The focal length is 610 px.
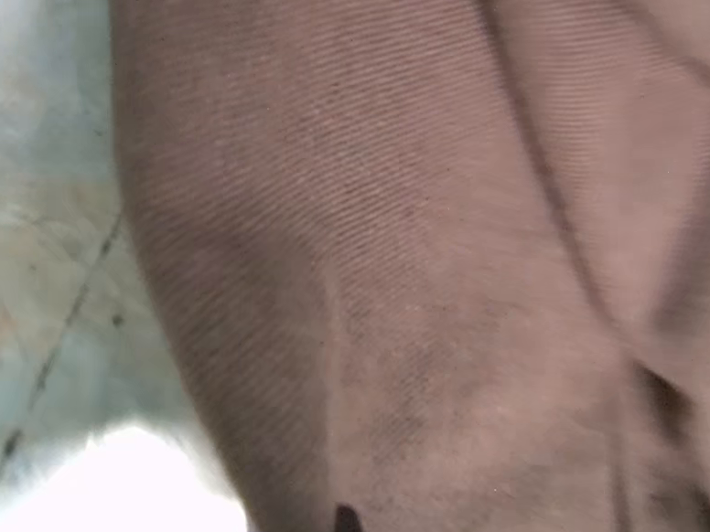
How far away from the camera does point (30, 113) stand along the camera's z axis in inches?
3.49

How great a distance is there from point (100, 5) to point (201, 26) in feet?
0.054

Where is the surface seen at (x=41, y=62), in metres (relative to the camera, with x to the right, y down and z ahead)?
(-0.048, -0.029, 0.087)

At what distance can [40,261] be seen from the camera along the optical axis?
96 millimetres

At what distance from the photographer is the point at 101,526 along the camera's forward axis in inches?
4.53

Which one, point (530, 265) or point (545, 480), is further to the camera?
point (545, 480)

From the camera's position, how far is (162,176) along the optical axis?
94 millimetres

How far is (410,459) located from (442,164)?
59mm

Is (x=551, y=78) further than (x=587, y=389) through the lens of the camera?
No

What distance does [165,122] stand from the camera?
3.62 inches

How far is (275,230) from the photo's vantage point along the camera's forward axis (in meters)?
0.103

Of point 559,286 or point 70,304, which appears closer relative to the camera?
point 70,304

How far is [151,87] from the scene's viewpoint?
90mm

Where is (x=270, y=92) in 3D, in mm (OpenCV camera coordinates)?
(-14, -26, 96)

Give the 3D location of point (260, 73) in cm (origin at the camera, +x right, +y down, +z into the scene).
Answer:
(-1.5, -2.9, 9.4)

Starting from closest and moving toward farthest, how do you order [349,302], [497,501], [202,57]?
1. [202,57]
2. [349,302]
3. [497,501]

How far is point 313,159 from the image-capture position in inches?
4.02

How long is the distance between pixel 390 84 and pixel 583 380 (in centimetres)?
8.3

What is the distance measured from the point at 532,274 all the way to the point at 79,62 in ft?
0.304

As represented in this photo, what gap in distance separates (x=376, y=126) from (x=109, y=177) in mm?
45

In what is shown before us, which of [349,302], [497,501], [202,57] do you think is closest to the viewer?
[202,57]

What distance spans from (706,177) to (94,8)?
0.126m

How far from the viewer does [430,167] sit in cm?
10.9
